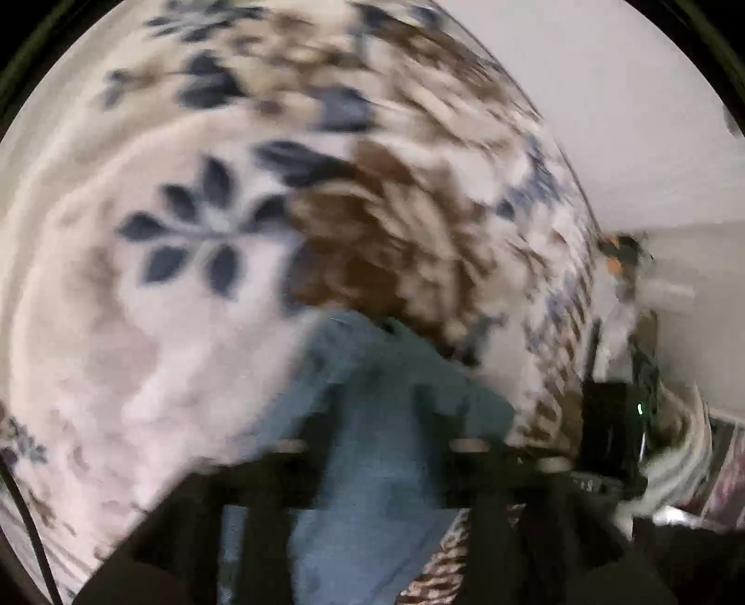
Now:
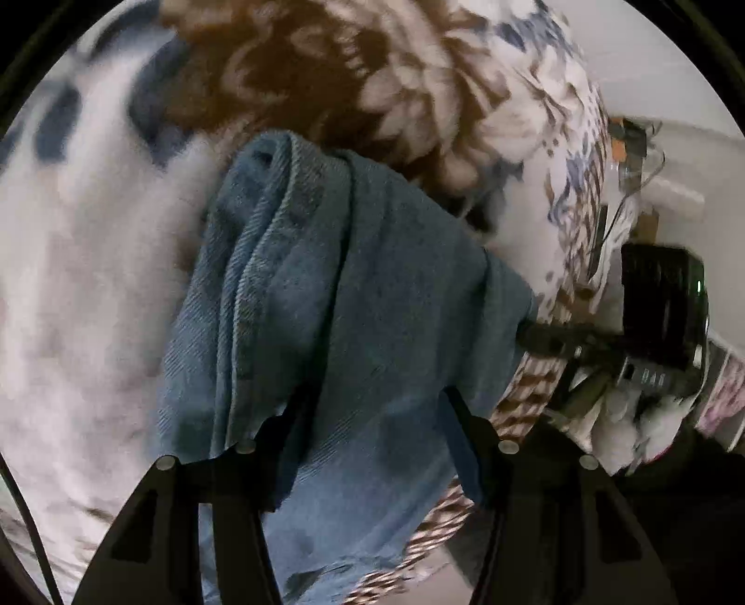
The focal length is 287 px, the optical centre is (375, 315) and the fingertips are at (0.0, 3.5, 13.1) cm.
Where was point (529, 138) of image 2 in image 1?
[511, 293]
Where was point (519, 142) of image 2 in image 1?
[502, 298]
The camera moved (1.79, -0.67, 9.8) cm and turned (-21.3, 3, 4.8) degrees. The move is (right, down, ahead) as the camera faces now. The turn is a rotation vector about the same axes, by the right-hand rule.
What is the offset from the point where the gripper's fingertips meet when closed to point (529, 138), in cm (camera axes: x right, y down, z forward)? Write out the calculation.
Same point in image 1: (511, 293)
Lens distortion: too large to triangulate
Depth by eye ~ 15.9 cm
Right of the camera ~ 11.4 cm
Down from the camera ~ -13.1 cm
From the fingertips = (right, down, depth) - fingertips = (11.4, -13.1, 15.9) - (0.0, 3.5, 13.1) = (11.4, -16.6, 2.8) cm
Is that point where the fingertips would close? no
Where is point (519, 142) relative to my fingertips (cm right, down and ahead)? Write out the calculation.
Same point in image 1: (502, 298)
Lens distortion: too large to triangulate
Depth by eye ~ 15.5 cm
Right of the camera ~ 10.1 cm
Down from the camera ~ -12.2 cm
From the fingertips = (right, down, depth) - fingertips = (10.1, -12.2, 15.5) - (0.0, 3.5, 13.1) = (10.1, -15.7, 2.4) cm
Is that point where the fingertips would close? no
